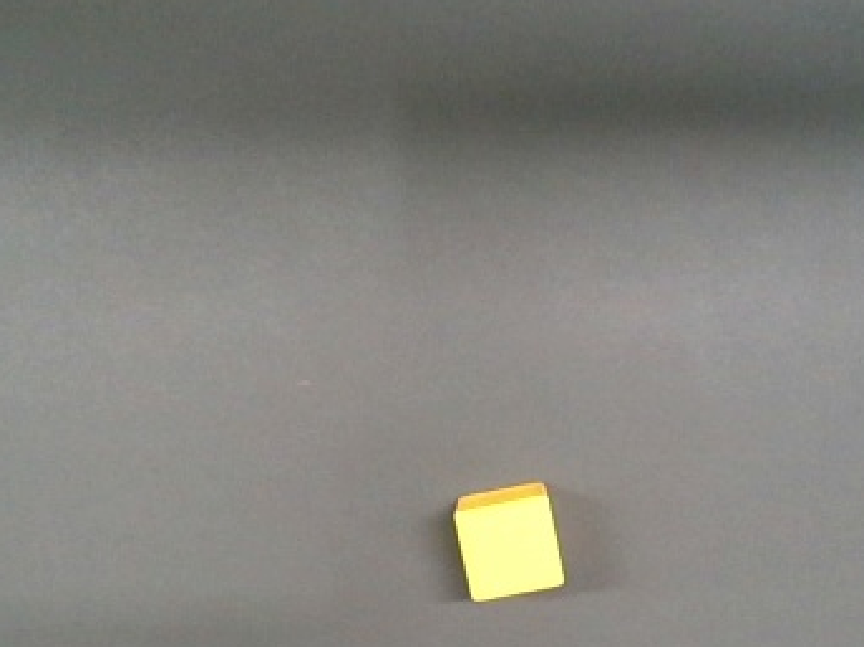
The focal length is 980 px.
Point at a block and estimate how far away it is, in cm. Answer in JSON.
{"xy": [510, 545], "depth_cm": 52.0}
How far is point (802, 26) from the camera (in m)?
0.532
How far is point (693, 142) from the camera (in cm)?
54.1
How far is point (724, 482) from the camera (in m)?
0.561
